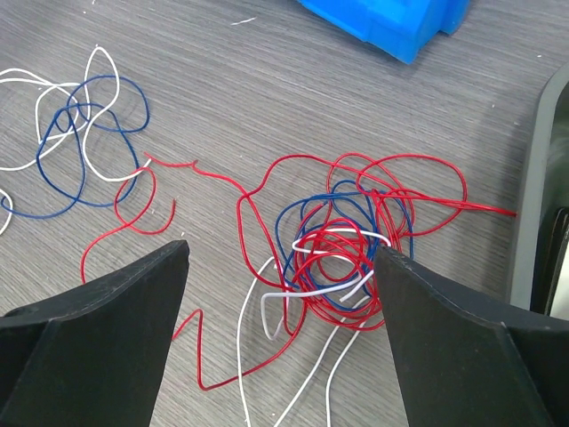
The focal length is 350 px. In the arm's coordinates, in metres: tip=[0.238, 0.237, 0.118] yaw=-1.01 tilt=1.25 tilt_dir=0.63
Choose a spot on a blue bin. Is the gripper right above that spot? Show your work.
Blue bin: pixel (400, 27)
Where the gripper would land: (307, 288)
Offset right in the image ≈ 0.073 m
Offset up in the image ≈ 0.167 m
Image right, in the arm's axes = (cos(yaw), sin(yaw)) = (cos(-1.01), sin(-1.01)) = (0.532, -0.847)
Image up, in the arm's axes = (-sin(yaw), cos(yaw)) = (0.847, 0.532)
Move = offset right × image right + offset up × image up = 0.073 × (0.532, -0.847) + 0.167 × (0.847, 0.532) = (0.180, 0.027) m
Goal = tip + move = (0.238, 0.237) + (0.180, 0.027) = (0.418, 0.264) m
Distance to move = √(0.180² + 0.027²) = 0.182 m
Lined up (within 0.02 m)? 0.182 ≥ 0.02, so no
